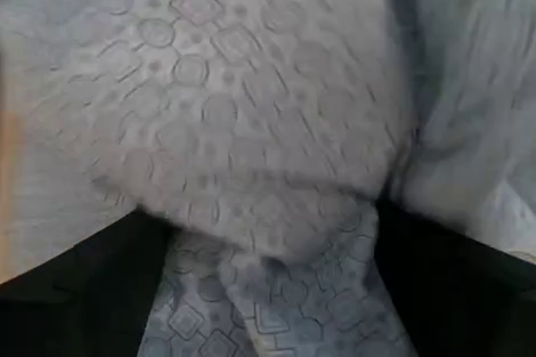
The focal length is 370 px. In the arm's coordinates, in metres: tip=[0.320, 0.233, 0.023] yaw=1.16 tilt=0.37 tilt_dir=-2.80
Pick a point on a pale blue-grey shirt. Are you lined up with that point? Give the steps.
Pale blue-grey shirt: at (251, 220)
Where the gripper would land: (267, 216)
Error right in the image ~ 0.000 m
Error up in the image ~ 0.005 m
Image right, in the arm's axes = (cos(yaw), sin(yaw)) = (cos(1.16), sin(1.16)) = (0.399, 0.917)
Image up, in the arm's axes = (-sin(yaw), cos(yaw)) = (-0.917, 0.399)
Move = error right * image right + error up * image up = 0.000 * (0.399, 0.917) + 0.005 * (-0.917, 0.399) = (-0.005, 0.002) m
Target = tip + move = (0.320, 0.233) + (-0.005, 0.002) = (0.315, 0.235) m
Length of the move = sqrt((-0.005)**2 + 0.002**2) = 0.005 m
Lined up (within 0.02 m)? 0.005 < 0.02, so yes
